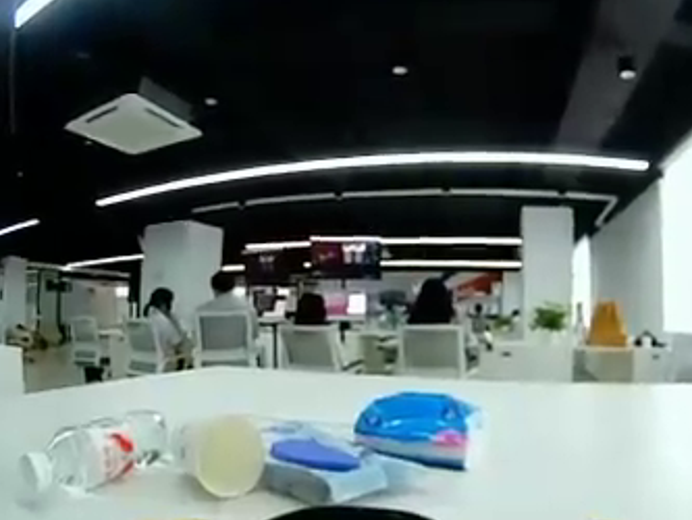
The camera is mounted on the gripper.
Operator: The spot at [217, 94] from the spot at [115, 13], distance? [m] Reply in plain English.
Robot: Close to 1.26 m.
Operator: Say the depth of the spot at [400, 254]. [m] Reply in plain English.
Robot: Close to 5.14 m.
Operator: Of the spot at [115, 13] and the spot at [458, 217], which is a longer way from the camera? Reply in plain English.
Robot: The spot at [458, 217] is further.
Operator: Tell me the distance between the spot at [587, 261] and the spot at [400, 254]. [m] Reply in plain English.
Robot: Around 2.32 m.
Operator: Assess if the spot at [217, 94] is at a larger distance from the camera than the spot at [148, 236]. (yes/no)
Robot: no
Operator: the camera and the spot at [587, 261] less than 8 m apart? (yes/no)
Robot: yes
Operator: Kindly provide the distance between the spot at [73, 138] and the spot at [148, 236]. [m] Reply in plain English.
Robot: Approximately 1.80 m.
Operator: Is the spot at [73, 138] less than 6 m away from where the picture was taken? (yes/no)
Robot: yes
